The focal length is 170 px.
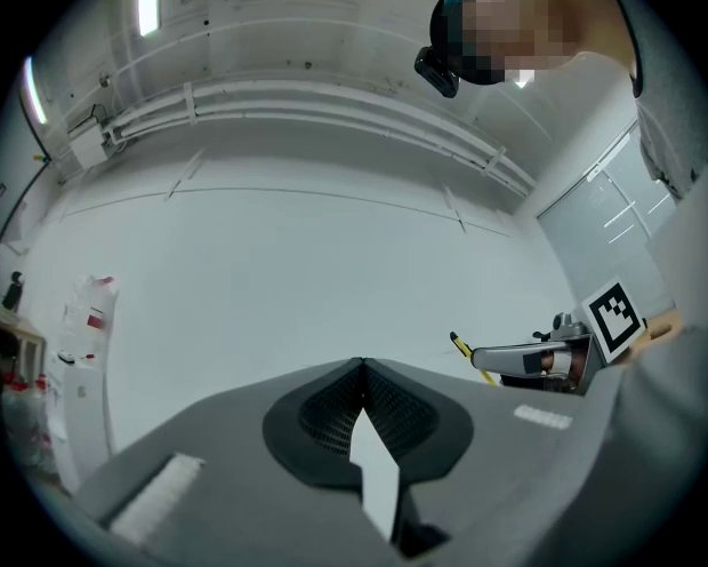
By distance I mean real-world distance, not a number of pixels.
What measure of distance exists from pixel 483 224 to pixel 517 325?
3.354 feet

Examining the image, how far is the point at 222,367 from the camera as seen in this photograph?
60.2 centimetres

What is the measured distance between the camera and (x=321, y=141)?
4.649 feet

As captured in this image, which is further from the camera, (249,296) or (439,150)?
(439,150)

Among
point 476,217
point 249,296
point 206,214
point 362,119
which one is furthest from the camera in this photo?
point 476,217

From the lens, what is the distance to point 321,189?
111.2cm

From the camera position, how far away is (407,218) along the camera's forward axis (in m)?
1.18

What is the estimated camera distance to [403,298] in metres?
0.92

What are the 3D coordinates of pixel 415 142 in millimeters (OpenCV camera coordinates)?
(519, -1213, 1173)

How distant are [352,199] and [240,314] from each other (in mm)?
992

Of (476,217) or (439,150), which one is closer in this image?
(439,150)

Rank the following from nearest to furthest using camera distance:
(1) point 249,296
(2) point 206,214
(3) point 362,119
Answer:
(1) point 249,296
(2) point 206,214
(3) point 362,119

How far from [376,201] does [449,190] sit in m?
1.00

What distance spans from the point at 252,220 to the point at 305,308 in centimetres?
62.6

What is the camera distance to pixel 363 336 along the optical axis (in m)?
0.80

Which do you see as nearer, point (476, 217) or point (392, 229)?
point (392, 229)

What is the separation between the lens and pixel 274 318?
2.434 feet

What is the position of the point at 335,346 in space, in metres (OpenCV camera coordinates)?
(-0.086, 0.288, 0.754)

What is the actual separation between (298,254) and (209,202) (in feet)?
2.50

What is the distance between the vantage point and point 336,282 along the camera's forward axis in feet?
2.87

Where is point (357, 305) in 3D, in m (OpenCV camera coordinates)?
(0.020, 0.111, 0.853)

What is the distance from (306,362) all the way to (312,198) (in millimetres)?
986

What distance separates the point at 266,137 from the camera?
4.231ft
